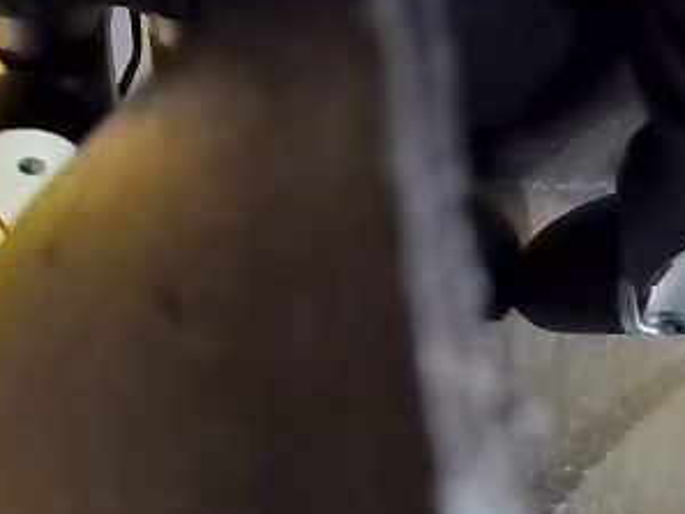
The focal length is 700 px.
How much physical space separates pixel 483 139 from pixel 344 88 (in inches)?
1.13

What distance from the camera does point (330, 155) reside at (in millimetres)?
62

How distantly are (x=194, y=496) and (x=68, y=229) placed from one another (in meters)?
0.032

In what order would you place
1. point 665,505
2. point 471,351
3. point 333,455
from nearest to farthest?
point 333,455 → point 471,351 → point 665,505

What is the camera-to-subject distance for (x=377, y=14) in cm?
6.4

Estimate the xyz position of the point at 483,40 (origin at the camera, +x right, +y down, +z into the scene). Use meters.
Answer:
(0.014, -0.021, 0.073)

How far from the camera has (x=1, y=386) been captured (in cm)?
6.9

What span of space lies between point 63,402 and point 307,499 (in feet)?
0.084

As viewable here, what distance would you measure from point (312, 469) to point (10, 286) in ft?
0.133

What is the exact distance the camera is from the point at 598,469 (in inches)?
5.68

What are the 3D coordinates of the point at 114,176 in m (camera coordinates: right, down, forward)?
(-0.023, -0.008, 0.073)

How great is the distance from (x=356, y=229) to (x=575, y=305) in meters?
0.054

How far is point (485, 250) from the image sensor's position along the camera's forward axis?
101 millimetres

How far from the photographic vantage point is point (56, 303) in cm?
6.8

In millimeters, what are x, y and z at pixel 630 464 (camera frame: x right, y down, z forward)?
(64, 46, 149)

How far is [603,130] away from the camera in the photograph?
8.7 cm

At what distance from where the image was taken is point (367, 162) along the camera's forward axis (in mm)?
62

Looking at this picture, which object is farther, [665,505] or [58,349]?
[665,505]

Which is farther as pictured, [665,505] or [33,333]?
[665,505]

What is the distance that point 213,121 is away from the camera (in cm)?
6.9

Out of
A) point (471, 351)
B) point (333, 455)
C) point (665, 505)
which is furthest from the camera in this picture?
point (665, 505)

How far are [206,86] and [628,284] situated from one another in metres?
0.058
